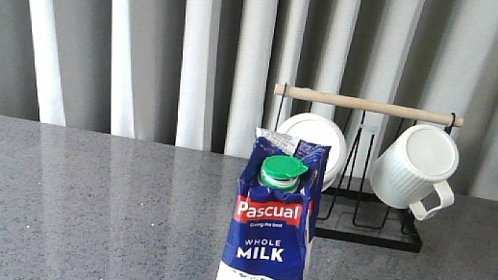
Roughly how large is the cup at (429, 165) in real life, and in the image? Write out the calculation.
Physical size ≈ 11.4 cm
Edge pixels: (390, 205), (453, 142)
Apparent size = √((453 − 390)² + (205 − 142)²) = 89 px
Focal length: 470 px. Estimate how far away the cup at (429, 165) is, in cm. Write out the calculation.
Depth = focal length × physical size / apparent size = 470 × 11.4 / 89 = 60.2 cm
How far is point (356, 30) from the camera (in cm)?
72.0
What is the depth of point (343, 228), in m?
0.668
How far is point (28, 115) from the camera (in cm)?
82.0
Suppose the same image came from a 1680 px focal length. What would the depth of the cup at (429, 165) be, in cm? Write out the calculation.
Depth = focal length × physical size / apparent size = 1680 × 11.4 / 89 = 215.2 cm
